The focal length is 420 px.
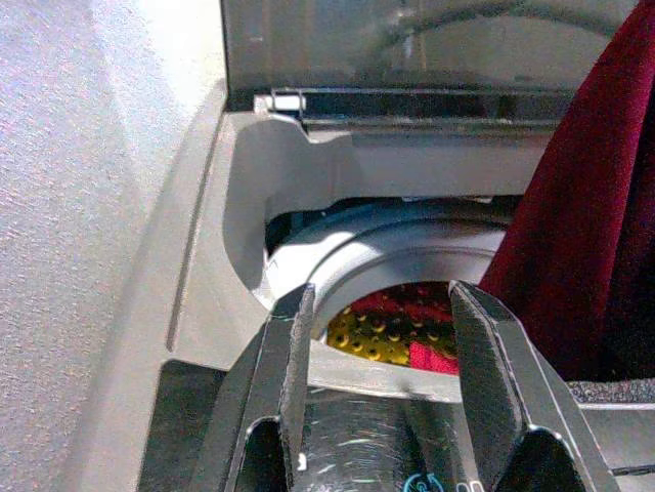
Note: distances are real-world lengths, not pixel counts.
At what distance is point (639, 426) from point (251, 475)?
125mm

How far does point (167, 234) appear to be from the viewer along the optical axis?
198 millimetres

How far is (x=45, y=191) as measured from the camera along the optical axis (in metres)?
0.356

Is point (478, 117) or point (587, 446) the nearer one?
point (587, 446)

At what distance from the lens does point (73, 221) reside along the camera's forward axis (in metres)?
0.399

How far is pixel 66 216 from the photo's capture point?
38.7 cm

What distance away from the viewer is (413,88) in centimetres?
37.9

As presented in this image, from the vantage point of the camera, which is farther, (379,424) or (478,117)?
(478,117)

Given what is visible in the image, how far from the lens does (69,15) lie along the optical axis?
0.412 m

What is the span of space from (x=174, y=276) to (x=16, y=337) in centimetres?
22.3

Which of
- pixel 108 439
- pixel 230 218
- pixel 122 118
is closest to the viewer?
pixel 108 439

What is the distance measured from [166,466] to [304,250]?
12.74 inches

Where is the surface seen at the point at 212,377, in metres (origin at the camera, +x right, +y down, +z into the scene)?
(-0.038, 0.042, 0.132)

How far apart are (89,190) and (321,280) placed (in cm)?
26.4

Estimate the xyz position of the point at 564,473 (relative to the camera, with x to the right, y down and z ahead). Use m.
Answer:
(0.035, 0.034, 0.062)

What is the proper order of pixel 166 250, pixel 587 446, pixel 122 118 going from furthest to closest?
1. pixel 122 118
2. pixel 166 250
3. pixel 587 446

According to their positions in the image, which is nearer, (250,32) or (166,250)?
(166,250)

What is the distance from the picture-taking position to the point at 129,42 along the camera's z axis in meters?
0.492

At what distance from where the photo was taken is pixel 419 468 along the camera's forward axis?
4.36 inches

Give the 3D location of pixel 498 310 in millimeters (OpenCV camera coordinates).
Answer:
(37, 14, 91)

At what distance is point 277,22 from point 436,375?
0.310m

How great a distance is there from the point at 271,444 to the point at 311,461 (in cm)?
4.9

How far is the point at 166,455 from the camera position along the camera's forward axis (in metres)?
0.110
